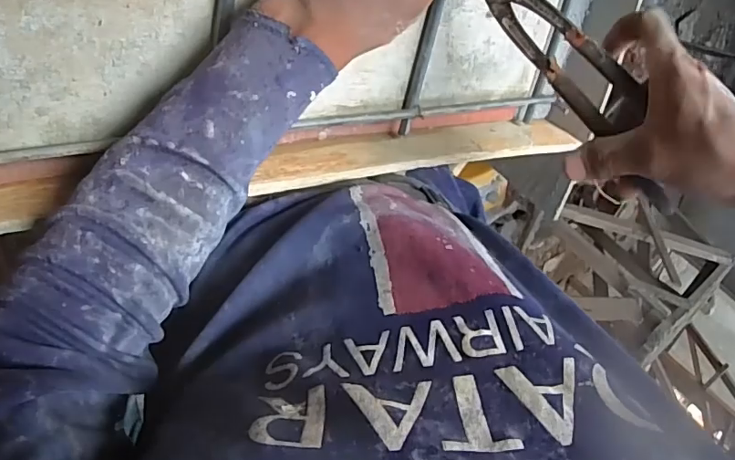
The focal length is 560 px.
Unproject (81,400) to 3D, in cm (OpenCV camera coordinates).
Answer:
(-13.1, 8.3, 22.8)

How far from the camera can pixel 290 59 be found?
0.279 meters

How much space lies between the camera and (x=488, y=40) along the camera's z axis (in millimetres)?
469

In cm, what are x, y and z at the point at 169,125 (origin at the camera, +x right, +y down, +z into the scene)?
(-10.1, -5.2, 27.1)

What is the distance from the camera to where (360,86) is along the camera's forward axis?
0.412 meters

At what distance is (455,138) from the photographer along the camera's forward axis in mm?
501

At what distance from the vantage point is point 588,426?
8.25 inches

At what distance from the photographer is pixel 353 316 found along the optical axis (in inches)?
11.13

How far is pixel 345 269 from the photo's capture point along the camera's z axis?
1.031 ft

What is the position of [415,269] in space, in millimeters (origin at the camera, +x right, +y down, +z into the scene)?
(25, 21, 300)

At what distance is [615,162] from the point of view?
32.2 centimetres

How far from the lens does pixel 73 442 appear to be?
204 millimetres
